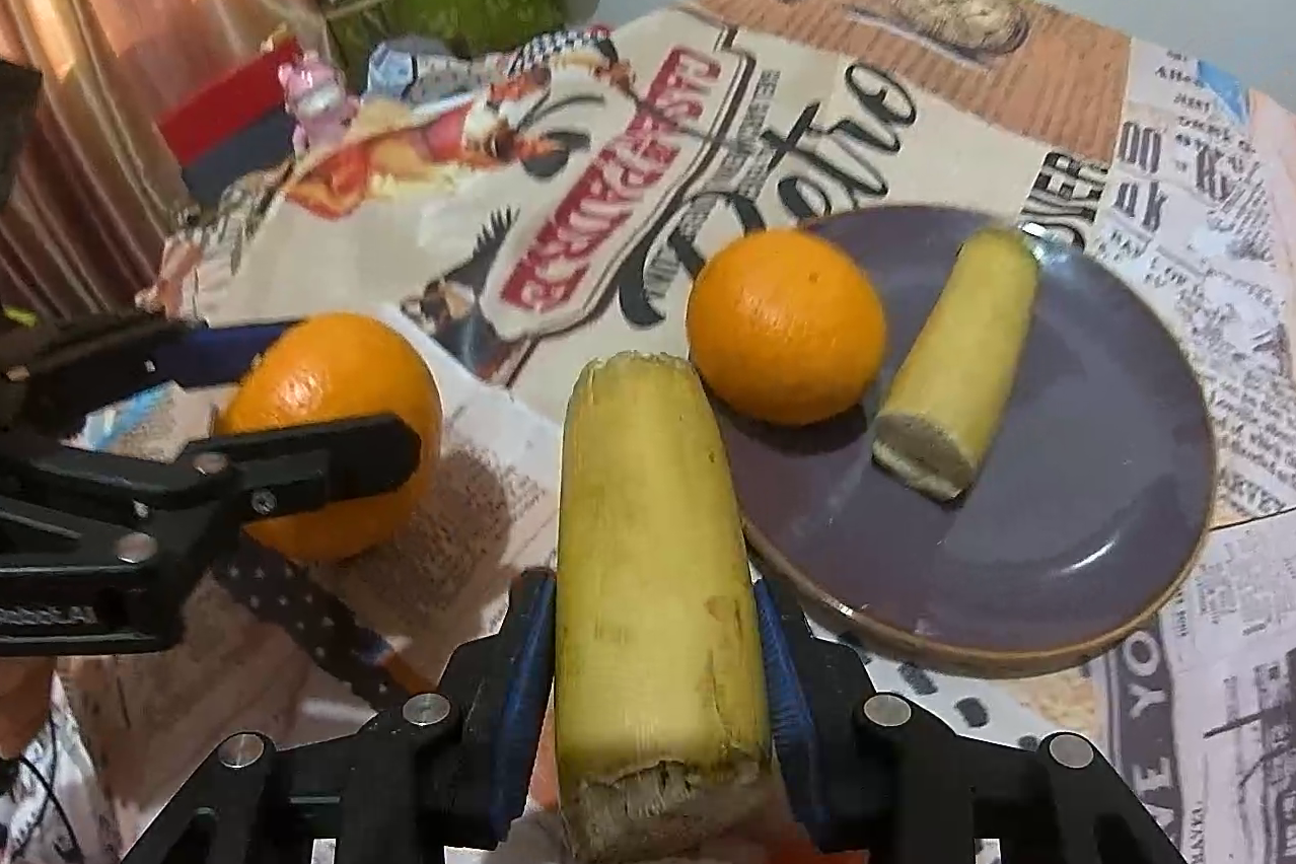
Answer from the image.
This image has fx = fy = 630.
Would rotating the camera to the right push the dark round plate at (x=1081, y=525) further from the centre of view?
No.

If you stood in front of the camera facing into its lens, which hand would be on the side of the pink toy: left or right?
Right.

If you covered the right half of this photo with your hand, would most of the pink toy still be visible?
Yes.

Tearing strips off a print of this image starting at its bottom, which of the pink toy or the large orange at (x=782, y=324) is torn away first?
The large orange.

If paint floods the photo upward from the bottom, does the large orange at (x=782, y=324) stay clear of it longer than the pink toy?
No.

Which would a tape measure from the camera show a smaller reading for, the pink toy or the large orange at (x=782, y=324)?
The large orange.

